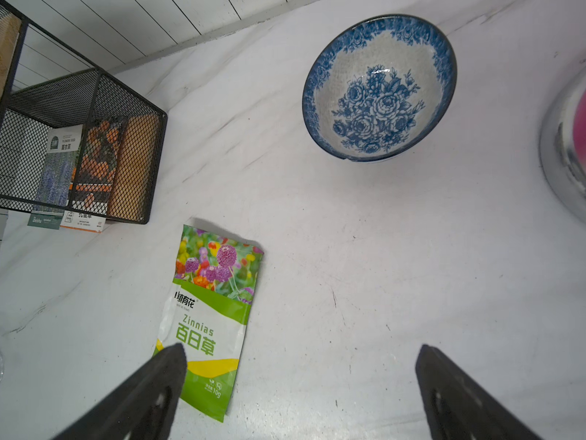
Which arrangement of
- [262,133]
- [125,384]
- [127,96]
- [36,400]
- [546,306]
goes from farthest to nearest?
1. [36,400]
2. [127,96]
3. [262,133]
4. [546,306]
5. [125,384]

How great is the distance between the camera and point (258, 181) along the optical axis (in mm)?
300

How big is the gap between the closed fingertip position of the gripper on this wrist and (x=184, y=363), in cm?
4.7

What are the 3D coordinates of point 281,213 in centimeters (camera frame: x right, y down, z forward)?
(-1.2, -0.6, 28.0)

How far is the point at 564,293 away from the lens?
0.17 meters

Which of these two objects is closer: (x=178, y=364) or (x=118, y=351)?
(x=178, y=364)

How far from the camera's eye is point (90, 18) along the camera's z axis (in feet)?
1.33

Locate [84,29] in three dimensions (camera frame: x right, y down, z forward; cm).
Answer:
(-34.8, -29.7, 42.5)

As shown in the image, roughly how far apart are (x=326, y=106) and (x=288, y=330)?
215mm

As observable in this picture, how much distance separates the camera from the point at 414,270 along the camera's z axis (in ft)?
0.70

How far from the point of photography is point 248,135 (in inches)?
12.50

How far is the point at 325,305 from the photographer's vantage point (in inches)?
9.52

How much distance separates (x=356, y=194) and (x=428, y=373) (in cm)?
17.8

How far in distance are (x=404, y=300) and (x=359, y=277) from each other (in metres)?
0.04

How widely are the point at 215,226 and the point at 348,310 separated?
18.6 centimetres

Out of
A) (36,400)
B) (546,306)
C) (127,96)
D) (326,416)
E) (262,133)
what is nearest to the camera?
(546,306)

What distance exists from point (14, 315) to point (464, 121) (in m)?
0.77

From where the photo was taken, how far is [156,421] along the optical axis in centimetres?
8.2

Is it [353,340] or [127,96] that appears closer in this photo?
[353,340]

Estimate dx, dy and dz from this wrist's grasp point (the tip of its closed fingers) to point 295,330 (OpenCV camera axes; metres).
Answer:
(-0.001, 0.054, 0.155)

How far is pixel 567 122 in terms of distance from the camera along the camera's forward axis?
0.558ft

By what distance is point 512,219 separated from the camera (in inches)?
7.52

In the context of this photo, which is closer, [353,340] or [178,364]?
[178,364]

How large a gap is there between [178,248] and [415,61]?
0.33m

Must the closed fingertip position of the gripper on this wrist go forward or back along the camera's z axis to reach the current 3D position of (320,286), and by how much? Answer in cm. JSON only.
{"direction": "forward", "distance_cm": 15.2}

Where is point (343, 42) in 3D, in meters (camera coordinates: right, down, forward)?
(0.046, -0.150, 0.221)

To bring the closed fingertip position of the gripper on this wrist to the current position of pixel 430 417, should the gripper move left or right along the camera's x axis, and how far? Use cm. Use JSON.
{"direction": "right", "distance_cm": 4.4}
